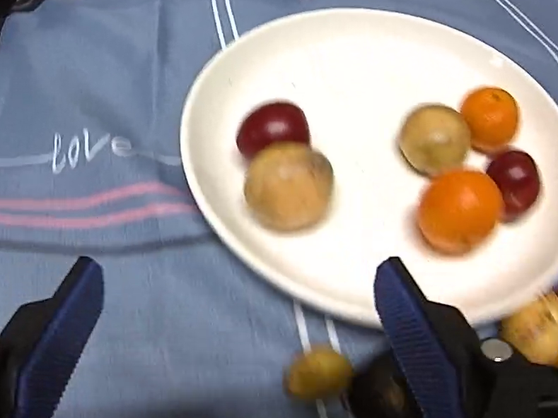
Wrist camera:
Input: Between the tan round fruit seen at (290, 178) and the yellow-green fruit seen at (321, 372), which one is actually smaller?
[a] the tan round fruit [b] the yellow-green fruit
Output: [b]
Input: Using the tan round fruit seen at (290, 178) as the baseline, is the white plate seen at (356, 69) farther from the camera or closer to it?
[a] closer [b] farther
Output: [b]
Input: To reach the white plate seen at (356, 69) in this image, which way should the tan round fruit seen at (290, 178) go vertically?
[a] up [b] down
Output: [a]
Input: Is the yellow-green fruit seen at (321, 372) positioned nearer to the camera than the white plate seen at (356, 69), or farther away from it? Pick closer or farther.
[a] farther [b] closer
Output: [b]
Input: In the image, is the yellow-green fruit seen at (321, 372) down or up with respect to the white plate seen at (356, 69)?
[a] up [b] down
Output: [b]
